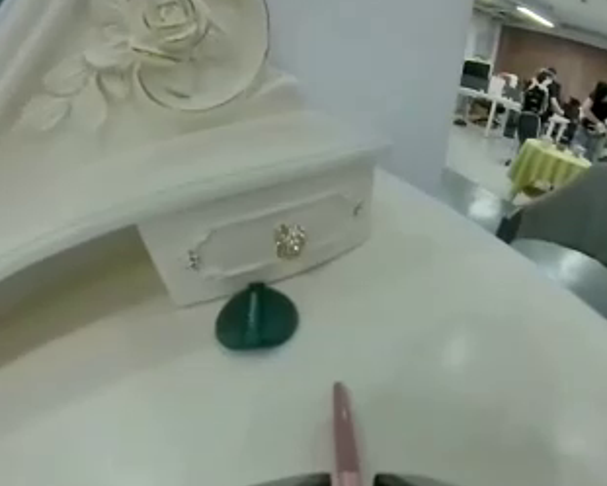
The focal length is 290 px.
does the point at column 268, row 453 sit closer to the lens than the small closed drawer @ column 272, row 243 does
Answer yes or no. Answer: yes
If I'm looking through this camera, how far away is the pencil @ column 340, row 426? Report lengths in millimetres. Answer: 128 millimetres
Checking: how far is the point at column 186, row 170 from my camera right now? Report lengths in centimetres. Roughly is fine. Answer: 19 centimetres
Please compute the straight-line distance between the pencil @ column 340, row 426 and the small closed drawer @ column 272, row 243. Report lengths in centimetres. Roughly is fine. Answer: 13 centimetres
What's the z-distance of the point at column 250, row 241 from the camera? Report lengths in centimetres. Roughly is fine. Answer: 20 centimetres
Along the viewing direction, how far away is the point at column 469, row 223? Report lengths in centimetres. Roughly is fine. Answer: 30 centimetres
